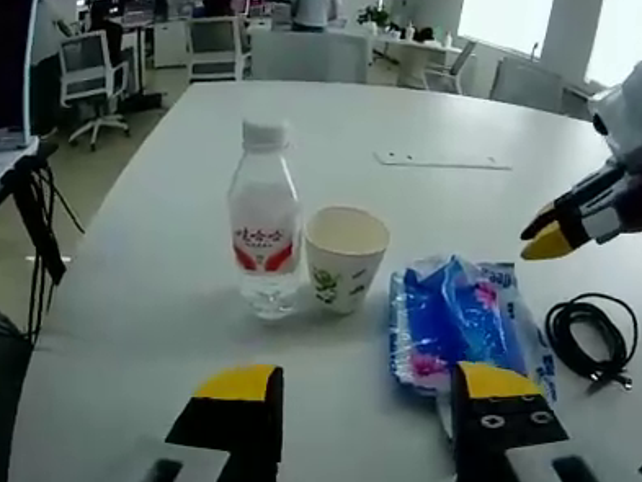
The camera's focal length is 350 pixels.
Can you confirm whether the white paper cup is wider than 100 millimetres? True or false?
False.

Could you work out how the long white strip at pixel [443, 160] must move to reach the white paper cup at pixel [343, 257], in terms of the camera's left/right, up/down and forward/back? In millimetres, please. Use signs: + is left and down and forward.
(+164, +140, -380)

